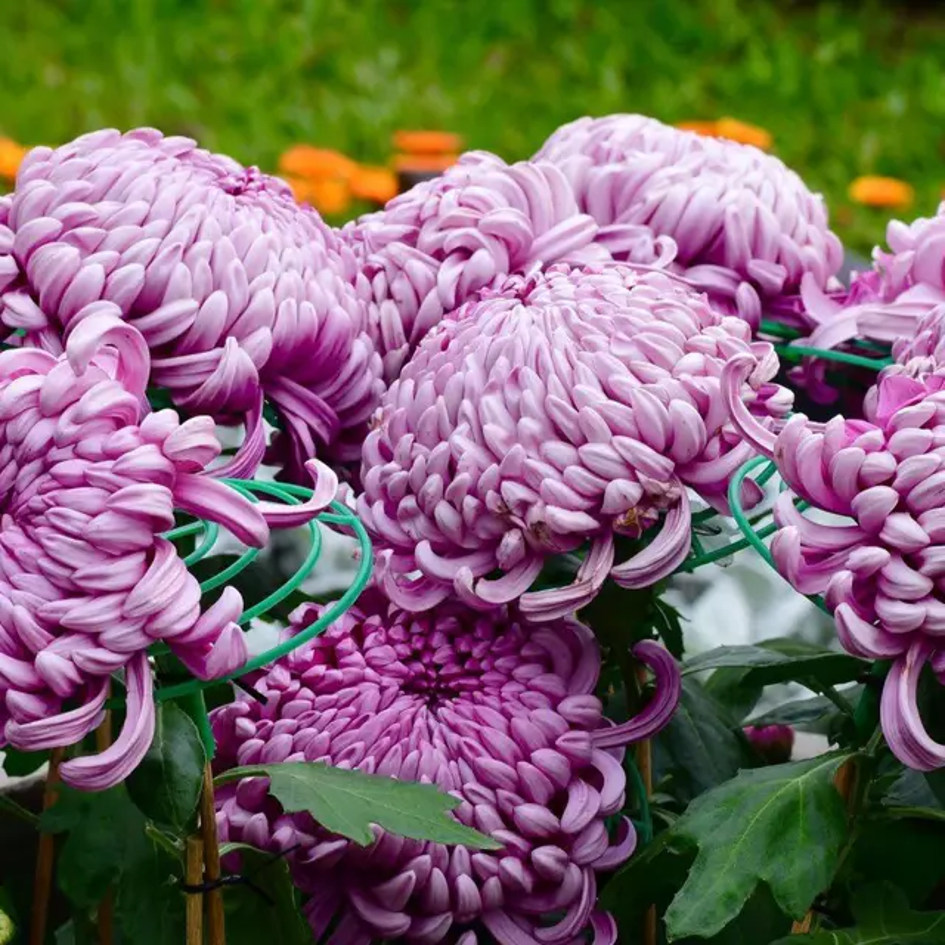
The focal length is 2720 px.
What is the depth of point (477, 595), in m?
0.96
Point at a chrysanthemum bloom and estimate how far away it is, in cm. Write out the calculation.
Pixel: (461, 746)
Edges: (217, 741), (620, 795)
Apparent size = √((620 - 217)² + (795 - 741)²) = 407 px
Actual size ≈ 14.5 cm
Distance from the camera = focal length × actual size / apparent size = 2720 × 14.5 / 407 = 96.9 cm
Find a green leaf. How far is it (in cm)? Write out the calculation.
Pixel: (365, 803)
Edges: (223, 774), (498, 845)
Apparent size = √((498 - 223)² + (845 - 774)²) = 284 px
Actual size ≈ 9.5 cm
Distance from the camera = focal length × actual size / apparent size = 2720 × 9.5 / 284 = 91.0 cm
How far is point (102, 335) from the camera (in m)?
0.89
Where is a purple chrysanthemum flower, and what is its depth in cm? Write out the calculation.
Pixel: (554, 439)
Edges: (377, 557), (740, 321)
Apparent size = √((740 - 377)² + (557 - 321)²) = 433 px
Actual size ≈ 15.2 cm
Distance from the camera = focal length × actual size / apparent size = 2720 × 15.2 / 433 = 95.5 cm
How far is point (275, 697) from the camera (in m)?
0.99
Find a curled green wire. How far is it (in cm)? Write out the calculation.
Pixel: (288, 589)
Edges: (170, 699), (347, 510)
Apparent size = √((347 - 170)² + (699 - 510)²) = 259 px
Actual size ≈ 8.7 cm
Distance from the camera = focal length × actual size / apparent size = 2720 × 8.7 / 259 = 91.4 cm
